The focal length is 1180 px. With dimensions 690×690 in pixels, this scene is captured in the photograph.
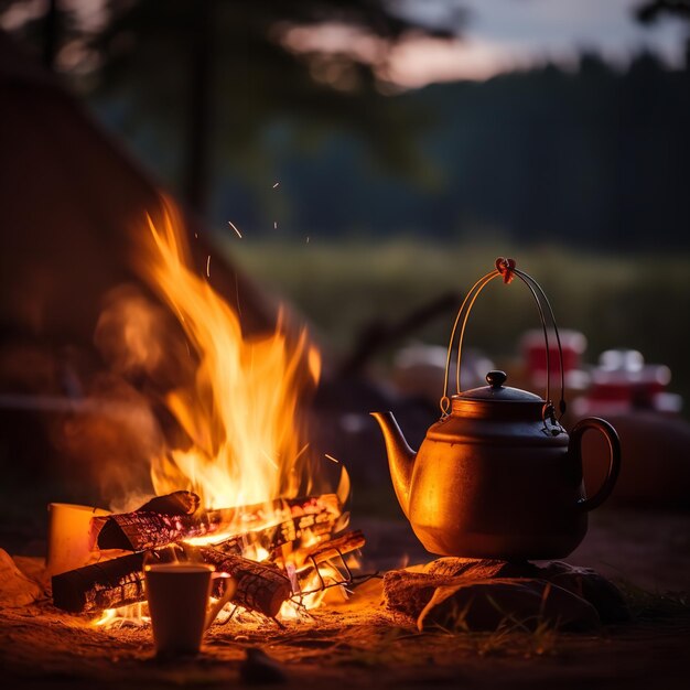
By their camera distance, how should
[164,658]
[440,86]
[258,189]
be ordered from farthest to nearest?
[440,86], [258,189], [164,658]

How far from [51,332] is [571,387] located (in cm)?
333

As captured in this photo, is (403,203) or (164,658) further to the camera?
(403,203)

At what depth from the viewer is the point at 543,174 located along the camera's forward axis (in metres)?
25.7

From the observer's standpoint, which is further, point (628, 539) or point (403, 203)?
point (403, 203)

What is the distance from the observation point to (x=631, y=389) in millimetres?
7234

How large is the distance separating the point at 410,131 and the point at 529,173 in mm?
15357

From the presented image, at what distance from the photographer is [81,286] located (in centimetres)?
701

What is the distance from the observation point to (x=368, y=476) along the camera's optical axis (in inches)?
237

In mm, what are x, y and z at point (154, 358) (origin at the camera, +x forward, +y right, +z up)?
(6523, -1053, -76)

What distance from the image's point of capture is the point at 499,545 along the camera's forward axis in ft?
10.5

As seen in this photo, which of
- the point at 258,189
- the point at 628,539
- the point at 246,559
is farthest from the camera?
the point at 258,189

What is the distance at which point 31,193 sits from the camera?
6969 millimetres

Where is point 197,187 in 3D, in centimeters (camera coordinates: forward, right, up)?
(958, -120, 128)

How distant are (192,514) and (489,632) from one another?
38.5 inches

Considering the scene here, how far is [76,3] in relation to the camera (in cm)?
952

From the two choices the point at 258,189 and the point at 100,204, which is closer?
the point at 100,204

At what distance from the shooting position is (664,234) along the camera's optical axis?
21844 mm

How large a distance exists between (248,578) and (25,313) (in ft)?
13.8

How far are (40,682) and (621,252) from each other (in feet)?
61.2

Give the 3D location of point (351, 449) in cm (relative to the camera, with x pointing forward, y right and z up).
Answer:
(593, 3, -52)

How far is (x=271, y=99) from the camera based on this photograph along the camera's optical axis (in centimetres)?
1095

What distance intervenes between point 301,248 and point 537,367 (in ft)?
37.2
